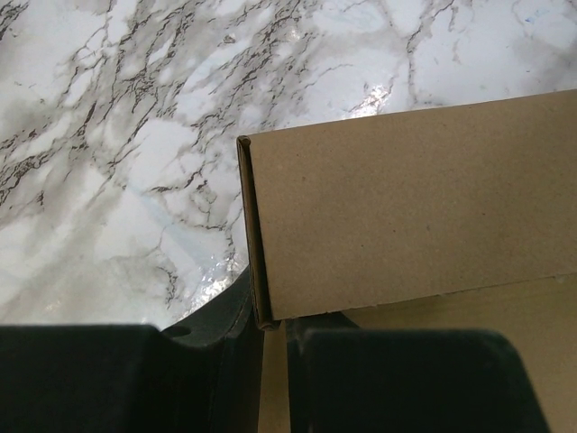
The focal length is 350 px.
(1) Give me the depth of the spot at (173, 21).
Solution: 19.7 centimeters
(2) How far away does the spot at (251, 342) sit from the point where this was shot?
Solution: 9.4 centimeters
(3) What is the distance between the camera and the spot at (361, 368)?
Solution: 3.2 centimeters
(4) From the viewpoint of this shot, is the spot at (82, 201) under 10 centimeters away?
Solution: No
(5) Tell me which of the spot at (31, 56) and the spot at (371, 336) is more distant from the lens.
Solution: The spot at (31, 56)
(6) From the camera, how far is the spot at (146, 278)?
Solution: 17.8 centimeters
